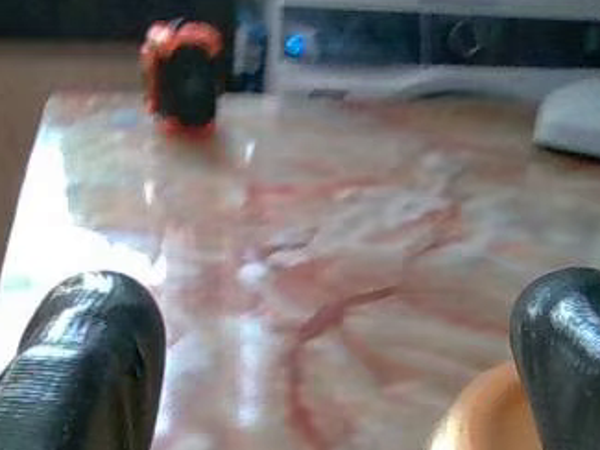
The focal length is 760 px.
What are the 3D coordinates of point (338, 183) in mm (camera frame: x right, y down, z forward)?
(30, -32, 590)

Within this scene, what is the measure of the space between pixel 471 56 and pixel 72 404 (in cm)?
115.2

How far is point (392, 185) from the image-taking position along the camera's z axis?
601 millimetres

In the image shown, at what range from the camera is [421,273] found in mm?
436

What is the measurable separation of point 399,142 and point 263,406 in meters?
0.475

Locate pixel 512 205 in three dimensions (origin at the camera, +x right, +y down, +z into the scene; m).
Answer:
(0.160, -0.014, 0.571)

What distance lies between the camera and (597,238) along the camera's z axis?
51.8cm

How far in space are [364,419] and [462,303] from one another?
0.129m

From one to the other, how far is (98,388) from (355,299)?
12.88 inches

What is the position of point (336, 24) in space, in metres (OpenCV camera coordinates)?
(0.052, -0.284, 1.097)

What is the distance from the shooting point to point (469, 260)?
459 millimetres

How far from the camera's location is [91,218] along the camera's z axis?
0.478 meters

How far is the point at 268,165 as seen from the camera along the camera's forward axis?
2.054 feet

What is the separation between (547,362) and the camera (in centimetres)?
9.2

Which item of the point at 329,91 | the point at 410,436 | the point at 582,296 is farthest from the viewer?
the point at 329,91

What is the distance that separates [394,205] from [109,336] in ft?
1.560

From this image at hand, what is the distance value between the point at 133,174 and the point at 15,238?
0.504 ft

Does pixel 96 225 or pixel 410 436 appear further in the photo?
pixel 96 225

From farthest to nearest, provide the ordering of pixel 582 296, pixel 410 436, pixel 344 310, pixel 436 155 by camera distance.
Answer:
pixel 436 155 → pixel 344 310 → pixel 410 436 → pixel 582 296

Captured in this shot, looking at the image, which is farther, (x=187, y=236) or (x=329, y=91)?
(x=329, y=91)

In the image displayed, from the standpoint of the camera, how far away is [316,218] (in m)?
0.511

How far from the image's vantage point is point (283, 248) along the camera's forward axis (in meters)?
0.456

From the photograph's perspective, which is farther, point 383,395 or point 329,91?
point 329,91
